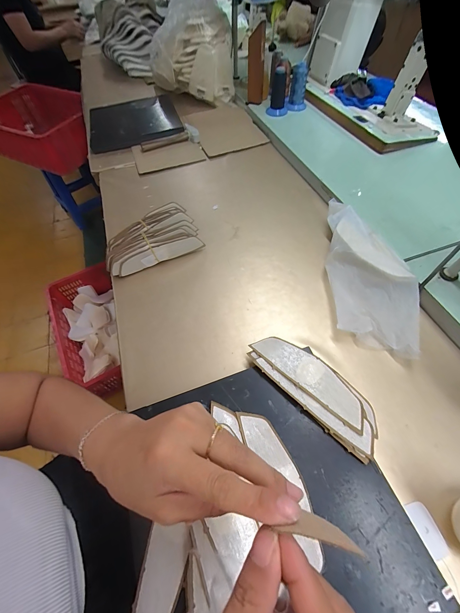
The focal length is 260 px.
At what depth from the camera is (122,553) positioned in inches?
11.94

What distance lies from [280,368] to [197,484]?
25.0cm

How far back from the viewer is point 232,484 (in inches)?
5.76

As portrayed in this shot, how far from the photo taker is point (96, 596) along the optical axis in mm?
280

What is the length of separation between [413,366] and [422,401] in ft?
0.171

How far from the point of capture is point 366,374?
1.320 ft

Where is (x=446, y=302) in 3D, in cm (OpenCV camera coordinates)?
(36.7, -0.7, 43.7)

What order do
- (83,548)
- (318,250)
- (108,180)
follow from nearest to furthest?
(83,548), (318,250), (108,180)

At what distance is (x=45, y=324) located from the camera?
131.3cm

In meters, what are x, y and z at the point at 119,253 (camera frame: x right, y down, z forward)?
(-0.220, -0.105, 0.514)

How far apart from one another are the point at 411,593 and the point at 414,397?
0.708 ft

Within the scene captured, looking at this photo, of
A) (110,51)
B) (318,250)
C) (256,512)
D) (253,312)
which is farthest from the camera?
(110,51)

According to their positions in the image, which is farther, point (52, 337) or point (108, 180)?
point (52, 337)

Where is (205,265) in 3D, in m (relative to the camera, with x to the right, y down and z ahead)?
(-0.051, -0.089, 0.554)

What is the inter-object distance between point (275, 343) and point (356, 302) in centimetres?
16.0

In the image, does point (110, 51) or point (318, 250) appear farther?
point (110, 51)

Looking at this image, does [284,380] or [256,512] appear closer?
[256,512]

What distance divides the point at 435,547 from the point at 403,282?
1.138 ft

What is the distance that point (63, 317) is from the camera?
123.8 centimetres

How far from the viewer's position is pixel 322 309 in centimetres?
47.1

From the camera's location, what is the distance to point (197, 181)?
707 mm

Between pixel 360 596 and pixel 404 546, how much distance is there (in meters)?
0.069

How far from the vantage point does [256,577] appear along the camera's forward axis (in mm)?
125
